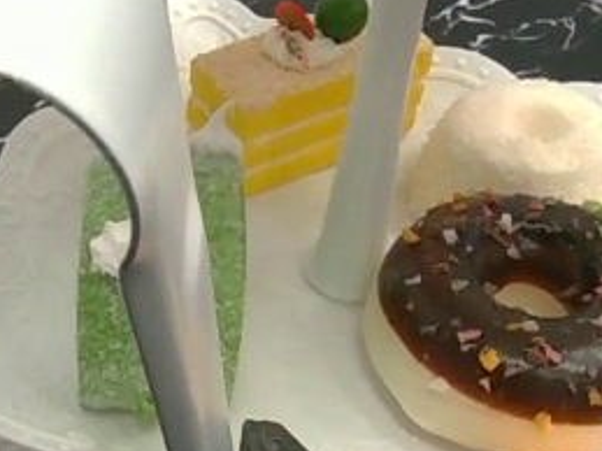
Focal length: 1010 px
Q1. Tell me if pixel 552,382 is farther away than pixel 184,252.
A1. yes

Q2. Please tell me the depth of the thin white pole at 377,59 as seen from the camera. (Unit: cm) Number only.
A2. 22.3

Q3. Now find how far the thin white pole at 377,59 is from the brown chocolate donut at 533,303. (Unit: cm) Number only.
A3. 6.4

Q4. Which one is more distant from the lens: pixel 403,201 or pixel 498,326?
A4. pixel 403,201

